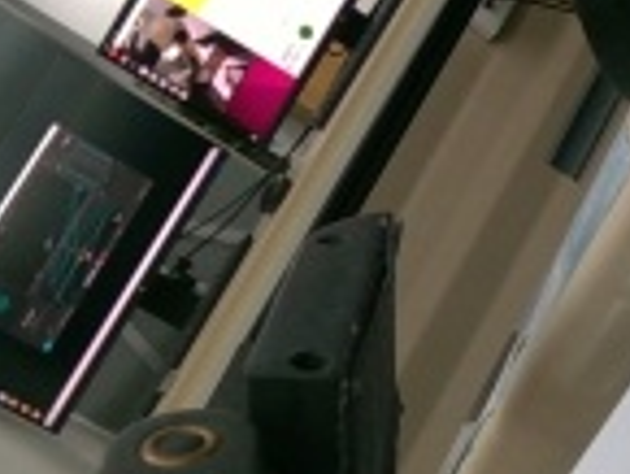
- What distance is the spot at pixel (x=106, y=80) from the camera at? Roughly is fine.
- 183 cm
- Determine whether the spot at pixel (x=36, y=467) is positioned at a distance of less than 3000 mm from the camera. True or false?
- true
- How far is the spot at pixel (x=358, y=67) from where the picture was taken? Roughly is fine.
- 175 cm
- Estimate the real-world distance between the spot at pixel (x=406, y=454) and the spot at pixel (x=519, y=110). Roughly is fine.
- 58 cm
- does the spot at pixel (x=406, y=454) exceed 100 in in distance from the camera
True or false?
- false
